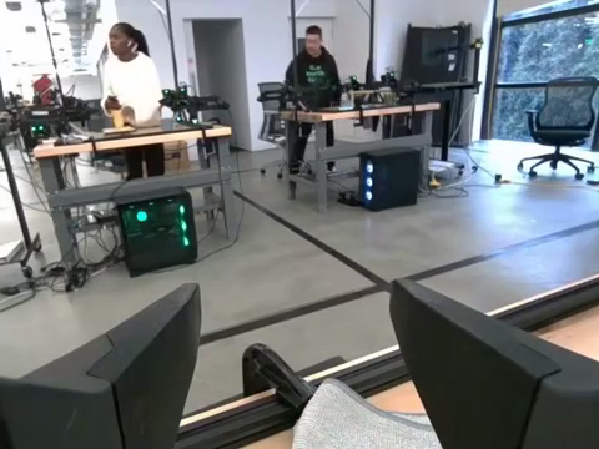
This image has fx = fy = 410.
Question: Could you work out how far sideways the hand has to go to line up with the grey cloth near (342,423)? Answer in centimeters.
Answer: 5.0cm right.

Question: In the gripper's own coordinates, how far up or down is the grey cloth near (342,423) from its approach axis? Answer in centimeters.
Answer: 17.0cm down.

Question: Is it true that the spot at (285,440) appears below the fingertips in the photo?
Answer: Yes.

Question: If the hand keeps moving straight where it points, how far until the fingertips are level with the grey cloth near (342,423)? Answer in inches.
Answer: 4.8in.

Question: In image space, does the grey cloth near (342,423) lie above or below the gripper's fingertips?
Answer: Below.

